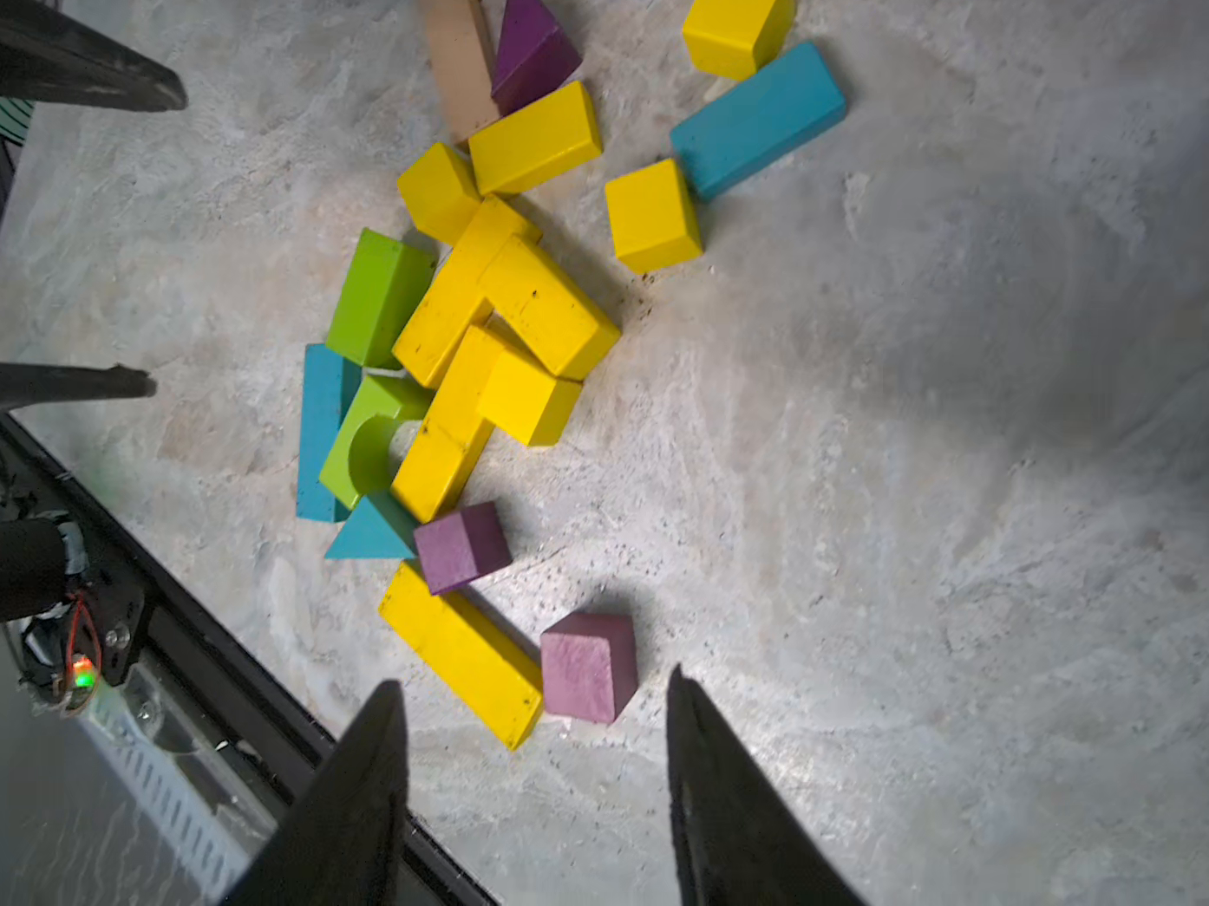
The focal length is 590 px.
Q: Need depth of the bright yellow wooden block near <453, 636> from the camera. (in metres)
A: ~0.271m.
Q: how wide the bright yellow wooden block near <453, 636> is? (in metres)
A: ~0.034m.
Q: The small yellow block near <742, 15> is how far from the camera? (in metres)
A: ~0.226m.
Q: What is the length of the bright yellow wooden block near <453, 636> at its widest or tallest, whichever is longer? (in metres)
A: ~0.090m.
